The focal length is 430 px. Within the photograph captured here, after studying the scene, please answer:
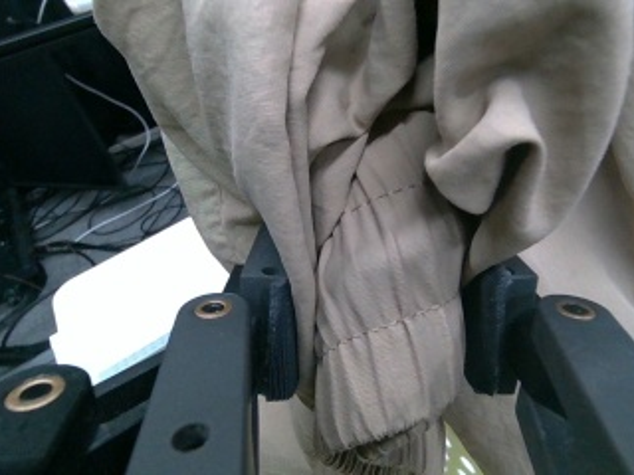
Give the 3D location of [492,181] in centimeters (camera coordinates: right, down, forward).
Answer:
(3.1, -1.0, 7.5)

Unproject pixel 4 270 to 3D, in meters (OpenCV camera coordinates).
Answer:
(-0.930, 0.098, 1.324)

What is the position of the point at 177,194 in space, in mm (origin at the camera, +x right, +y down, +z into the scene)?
(-537, -165, 1690)

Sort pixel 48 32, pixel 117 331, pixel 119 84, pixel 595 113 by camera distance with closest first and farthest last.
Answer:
pixel 595 113 → pixel 117 331 → pixel 48 32 → pixel 119 84

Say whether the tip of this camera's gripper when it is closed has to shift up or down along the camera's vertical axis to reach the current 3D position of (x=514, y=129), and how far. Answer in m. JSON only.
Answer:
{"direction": "up", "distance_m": 0.025}

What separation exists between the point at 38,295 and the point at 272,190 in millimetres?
1572

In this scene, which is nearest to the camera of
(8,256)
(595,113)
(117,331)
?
(595,113)

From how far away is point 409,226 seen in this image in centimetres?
8.1

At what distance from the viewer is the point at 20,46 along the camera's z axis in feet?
3.420

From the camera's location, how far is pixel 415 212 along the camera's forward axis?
0.271 ft

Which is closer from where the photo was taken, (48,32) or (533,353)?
(533,353)

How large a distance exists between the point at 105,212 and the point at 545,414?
1.836m

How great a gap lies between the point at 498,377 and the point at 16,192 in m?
2.045

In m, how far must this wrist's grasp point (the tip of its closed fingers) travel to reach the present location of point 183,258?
0.385

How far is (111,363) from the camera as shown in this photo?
0.377m

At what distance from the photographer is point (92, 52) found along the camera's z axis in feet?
4.971

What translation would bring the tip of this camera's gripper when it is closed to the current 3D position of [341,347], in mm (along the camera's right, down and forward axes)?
(-11, 13, -32)

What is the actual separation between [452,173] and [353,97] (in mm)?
24

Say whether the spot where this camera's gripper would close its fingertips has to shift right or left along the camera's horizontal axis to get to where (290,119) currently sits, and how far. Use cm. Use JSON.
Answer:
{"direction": "left", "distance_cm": 2.0}

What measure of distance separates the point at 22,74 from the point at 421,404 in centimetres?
162.3

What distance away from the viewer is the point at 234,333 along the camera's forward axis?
2.73 inches

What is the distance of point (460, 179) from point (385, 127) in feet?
0.065

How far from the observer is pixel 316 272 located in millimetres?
85

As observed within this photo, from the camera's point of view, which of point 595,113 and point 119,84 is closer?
point 595,113

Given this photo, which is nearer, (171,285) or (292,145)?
(292,145)

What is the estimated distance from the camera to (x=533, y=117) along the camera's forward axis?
0.069 m

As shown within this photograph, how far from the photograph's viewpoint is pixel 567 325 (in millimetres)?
68
